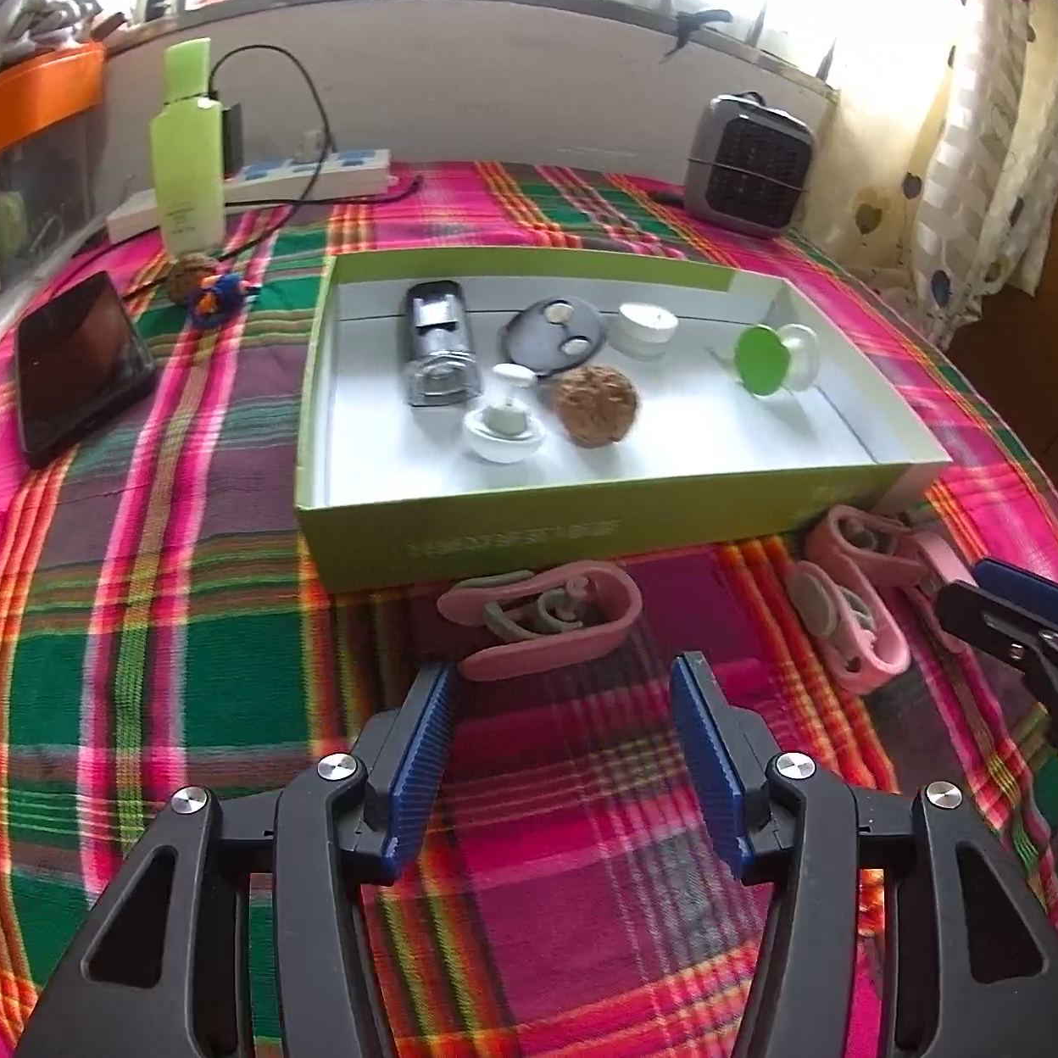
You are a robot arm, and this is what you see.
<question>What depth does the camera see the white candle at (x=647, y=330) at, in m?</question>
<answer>About 0.213 meters</answer>
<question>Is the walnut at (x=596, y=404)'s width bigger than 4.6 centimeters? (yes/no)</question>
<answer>No</answer>
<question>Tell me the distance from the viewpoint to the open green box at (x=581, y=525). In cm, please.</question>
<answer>About 13.6 centimeters</answer>
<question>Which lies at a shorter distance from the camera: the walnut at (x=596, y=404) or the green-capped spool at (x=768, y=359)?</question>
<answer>The walnut</answer>
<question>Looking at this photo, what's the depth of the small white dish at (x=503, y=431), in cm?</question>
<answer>About 16.0 centimeters</answer>
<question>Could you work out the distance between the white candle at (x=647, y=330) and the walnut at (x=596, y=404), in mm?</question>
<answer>About 69 millimeters</answer>
